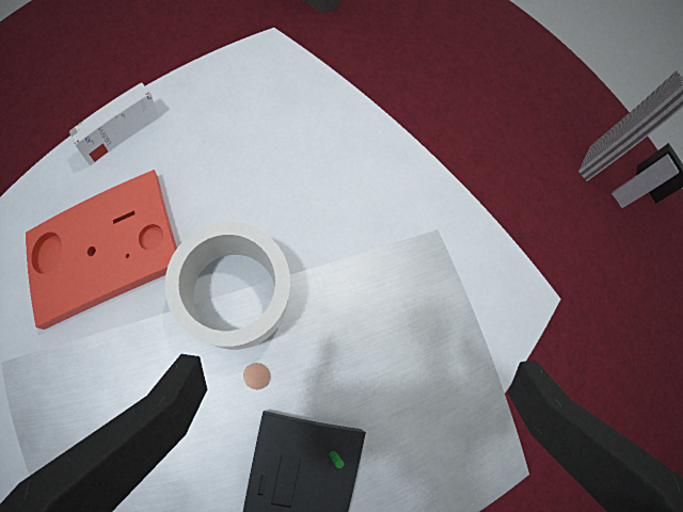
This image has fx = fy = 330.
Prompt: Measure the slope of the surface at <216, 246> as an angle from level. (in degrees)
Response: 90

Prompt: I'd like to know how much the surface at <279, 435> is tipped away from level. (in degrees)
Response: 0

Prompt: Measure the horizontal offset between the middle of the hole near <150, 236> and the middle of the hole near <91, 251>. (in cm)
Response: 6.7

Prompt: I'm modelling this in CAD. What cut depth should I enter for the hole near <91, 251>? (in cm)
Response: 1.1

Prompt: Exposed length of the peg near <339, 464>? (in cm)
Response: 3.0

